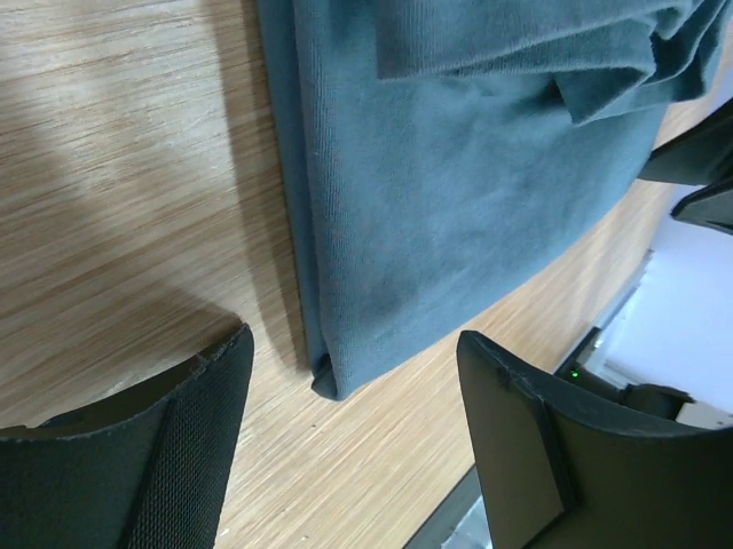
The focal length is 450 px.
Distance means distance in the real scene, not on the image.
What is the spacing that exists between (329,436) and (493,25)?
0.192 metres

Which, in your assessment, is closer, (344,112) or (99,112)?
(99,112)

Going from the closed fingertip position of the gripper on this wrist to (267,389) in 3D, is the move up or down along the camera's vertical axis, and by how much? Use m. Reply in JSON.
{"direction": "down", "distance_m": 0.025}

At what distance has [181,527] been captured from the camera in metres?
0.088

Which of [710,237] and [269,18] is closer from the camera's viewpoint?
[269,18]

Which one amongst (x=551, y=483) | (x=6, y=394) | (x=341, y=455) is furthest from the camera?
(x=341, y=455)

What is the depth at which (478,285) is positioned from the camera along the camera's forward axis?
19.5cm

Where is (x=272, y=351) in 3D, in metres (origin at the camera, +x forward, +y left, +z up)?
(0.164, 0.035, -0.027)

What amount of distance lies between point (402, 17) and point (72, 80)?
65 millimetres

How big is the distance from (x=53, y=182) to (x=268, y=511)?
7.06 inches

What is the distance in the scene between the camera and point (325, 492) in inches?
9.79

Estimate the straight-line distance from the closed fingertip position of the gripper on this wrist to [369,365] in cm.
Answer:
2.6

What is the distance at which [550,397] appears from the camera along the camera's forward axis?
0.279 feet

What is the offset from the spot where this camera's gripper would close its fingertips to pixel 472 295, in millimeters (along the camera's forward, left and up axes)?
(46, -49, 10)

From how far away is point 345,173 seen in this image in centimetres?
12.5

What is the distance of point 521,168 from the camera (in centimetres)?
19.6

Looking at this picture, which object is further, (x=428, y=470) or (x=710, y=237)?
(x=710, y=237)

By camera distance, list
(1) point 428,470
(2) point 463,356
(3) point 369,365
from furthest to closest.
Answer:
(1) point 428,470, (3) point 369,365, (2) point 463,356

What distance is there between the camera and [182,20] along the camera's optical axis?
0.312 feet

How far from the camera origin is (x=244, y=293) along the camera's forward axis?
0.466 ft

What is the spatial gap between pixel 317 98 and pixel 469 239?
98mm

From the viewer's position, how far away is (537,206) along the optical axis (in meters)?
0.209

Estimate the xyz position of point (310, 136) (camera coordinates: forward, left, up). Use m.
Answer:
(0.113, 0.014, 0.035)

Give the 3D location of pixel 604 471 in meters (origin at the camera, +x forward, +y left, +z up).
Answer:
(0.060, -0.032, -0.026)

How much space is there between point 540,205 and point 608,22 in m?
0.119

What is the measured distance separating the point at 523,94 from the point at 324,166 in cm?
10.5

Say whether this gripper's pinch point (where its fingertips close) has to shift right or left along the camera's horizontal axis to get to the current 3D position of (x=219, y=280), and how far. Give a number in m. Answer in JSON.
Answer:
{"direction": "left", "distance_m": 0.040}
